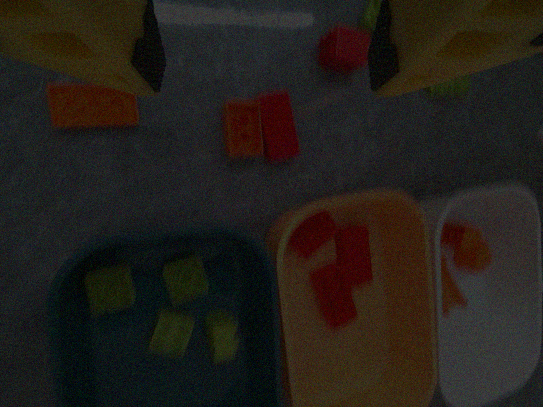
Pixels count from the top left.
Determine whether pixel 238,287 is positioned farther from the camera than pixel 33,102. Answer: Yes
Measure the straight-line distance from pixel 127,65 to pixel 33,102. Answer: Looks like 9.9 inches.
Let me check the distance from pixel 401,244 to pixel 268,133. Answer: Looks like 7.3 inches.
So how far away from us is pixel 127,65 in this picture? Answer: Close to 2.8 inches.
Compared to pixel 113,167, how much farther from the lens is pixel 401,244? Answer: 2.7 inches.
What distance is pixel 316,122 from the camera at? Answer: It's roughly 13.8 inches from the lens.
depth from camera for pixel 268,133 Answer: The depth is 12.2 inches.
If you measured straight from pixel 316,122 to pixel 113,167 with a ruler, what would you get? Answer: Just about 8.0 inches.
